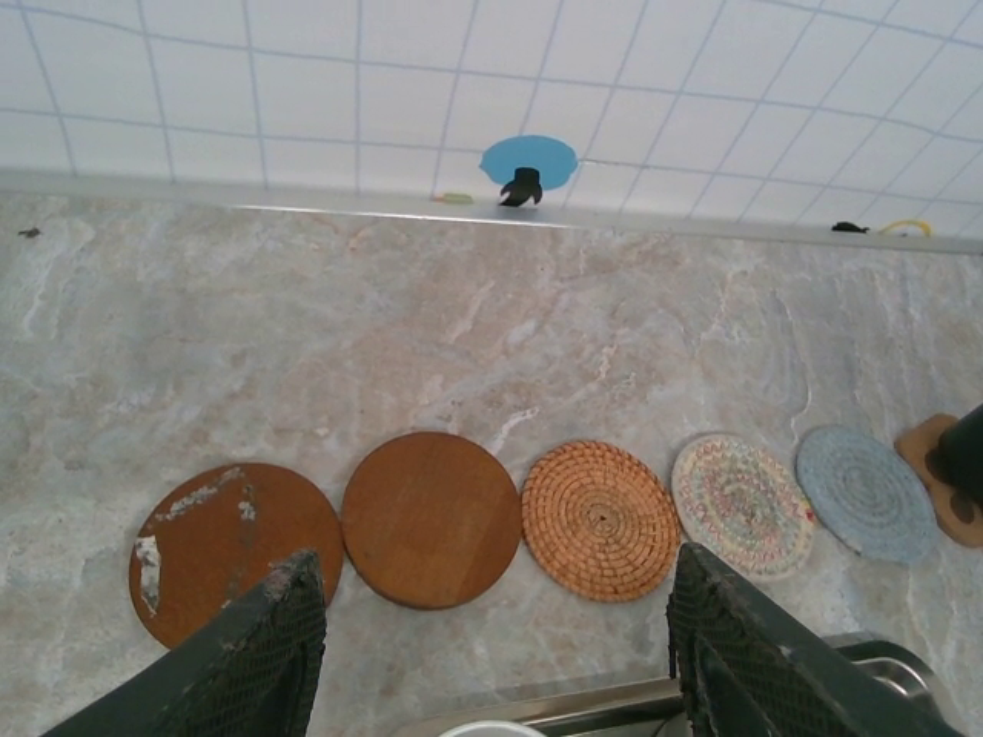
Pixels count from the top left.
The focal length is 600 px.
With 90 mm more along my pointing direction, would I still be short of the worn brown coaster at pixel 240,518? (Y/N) Y
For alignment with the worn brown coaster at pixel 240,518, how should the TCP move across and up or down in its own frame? Left 142 mm, down 155 mm
